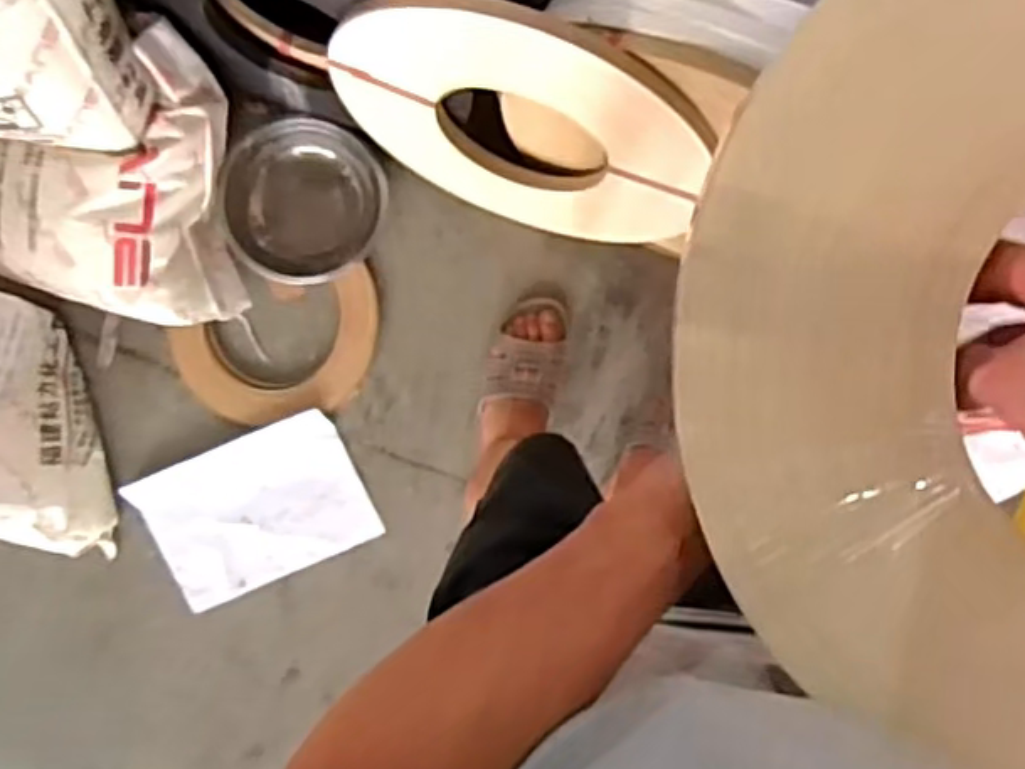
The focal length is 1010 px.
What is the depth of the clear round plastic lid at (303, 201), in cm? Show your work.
Endpoints: (303, 116), (303, 286)
True span ≈ 21.6 cm
Apparent span = 286 − 116 = 170 px
Distance from the camera = focal length × true span ÷ apparent span = 1010 × 21.6 ÷ 170 = 128.3 cm
